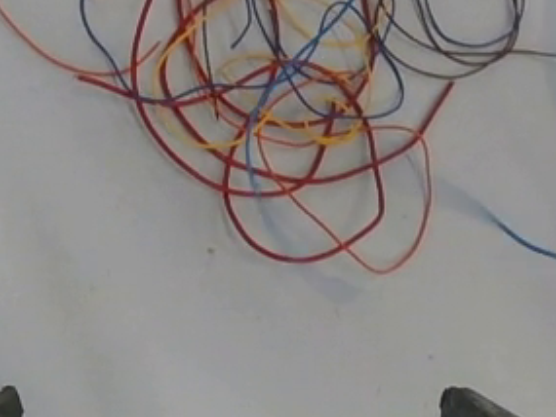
Compared with the spot at pixel column 153, row 244, the spot at pixel column 445, row 197 is farther from the lens by 7.0 centimeters.
The picture puts the spot at pixel column 20, row 193 at a depth of 40.9 centimeters.
The Euclidean distance from the spot at pixel column 153, row 244 to the spot at pixel column 20, row 193 measures 7.6 centimeters.
In this image, the depth of the spot at pixel column 354, row 390 is roughly 42.9 centimeters.
The scene depth at the spot at pixel column 441, row 135 is 50.7 centimeters.
